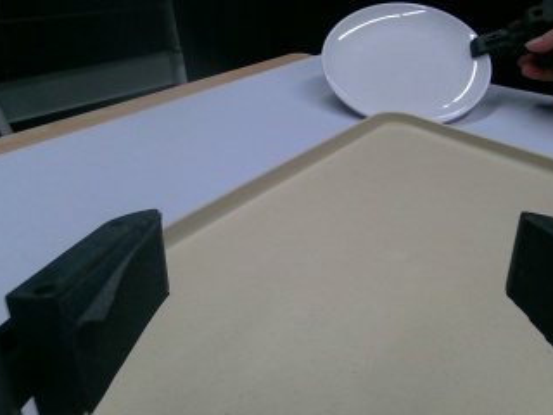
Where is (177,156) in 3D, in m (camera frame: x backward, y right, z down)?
(-0.368, -0.095, -0.049)

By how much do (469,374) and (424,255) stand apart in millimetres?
85

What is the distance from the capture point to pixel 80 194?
12.59 inches

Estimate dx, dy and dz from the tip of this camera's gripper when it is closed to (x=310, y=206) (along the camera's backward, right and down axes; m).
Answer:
(-0.179, 0.010, -0.008)

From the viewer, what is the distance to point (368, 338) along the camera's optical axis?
0.646 feet

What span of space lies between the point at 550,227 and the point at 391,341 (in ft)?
0.444

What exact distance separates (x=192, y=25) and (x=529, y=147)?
1.674m

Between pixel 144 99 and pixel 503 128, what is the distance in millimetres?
455

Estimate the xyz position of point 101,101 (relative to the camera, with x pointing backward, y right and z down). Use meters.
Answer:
(-1.693, -0.766, -0.466)

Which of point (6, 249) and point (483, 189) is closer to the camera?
point (6, 249)

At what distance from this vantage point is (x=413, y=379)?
17.7 cm

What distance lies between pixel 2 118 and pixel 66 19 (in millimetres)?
449

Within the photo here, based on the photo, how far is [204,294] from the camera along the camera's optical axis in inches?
8.87

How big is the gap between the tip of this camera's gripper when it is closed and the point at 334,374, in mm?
102

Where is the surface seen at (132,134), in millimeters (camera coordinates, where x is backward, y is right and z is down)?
(-410, -153, -78)

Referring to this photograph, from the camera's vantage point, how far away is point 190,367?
18.8cm

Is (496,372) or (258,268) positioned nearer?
(496,372)

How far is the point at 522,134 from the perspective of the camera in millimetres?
386

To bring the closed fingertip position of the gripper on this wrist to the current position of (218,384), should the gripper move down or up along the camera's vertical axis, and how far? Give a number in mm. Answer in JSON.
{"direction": "down", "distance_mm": 77}

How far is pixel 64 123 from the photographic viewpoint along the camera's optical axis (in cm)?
47.9

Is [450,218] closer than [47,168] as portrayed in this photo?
Yes

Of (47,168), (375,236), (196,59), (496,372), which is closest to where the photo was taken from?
(496,372)

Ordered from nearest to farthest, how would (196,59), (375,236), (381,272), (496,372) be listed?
(496,372) → (381,272) → (375,236) → (196,59)

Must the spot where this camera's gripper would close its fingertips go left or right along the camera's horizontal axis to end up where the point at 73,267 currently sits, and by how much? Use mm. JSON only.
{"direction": "left", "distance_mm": 51}

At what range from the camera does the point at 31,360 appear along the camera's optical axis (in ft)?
0.198

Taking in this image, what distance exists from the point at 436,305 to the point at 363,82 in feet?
1.074

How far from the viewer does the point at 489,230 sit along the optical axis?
0.262 m
